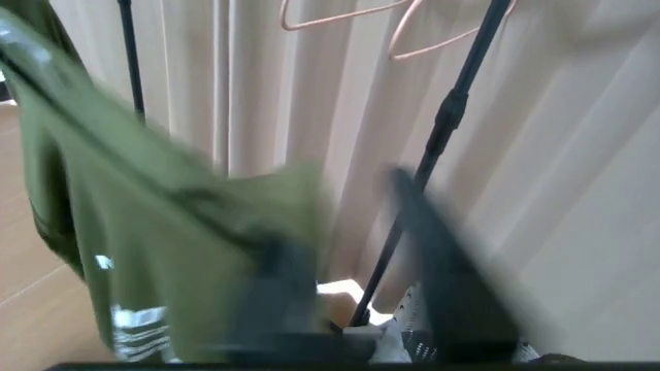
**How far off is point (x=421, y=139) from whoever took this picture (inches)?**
27.9 inches, roughly.

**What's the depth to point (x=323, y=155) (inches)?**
The camera is 33.1 inches from point (x=323, y=155).

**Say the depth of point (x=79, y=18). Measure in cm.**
Roughly 88.9 centimetres from the viewpoint.

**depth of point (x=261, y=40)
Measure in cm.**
I'd estimate 73.1 centimetres.

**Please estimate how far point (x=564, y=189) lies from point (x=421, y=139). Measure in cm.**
I get 28.8 centimetres.

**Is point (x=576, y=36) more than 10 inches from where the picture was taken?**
yep

